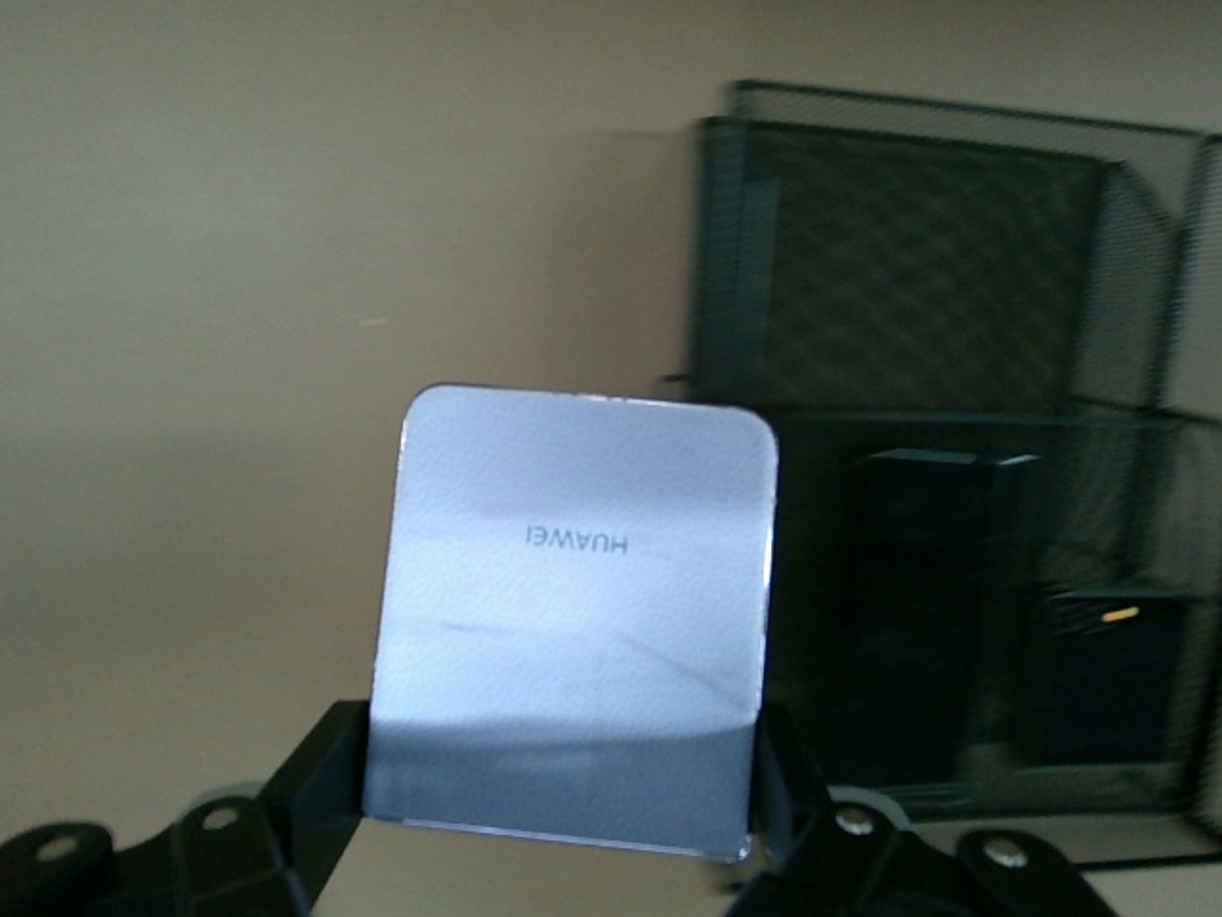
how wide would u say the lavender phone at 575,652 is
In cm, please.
about 7.4 cm

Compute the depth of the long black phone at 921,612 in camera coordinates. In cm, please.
about 30.8 cm

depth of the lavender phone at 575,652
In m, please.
about 0.142 m

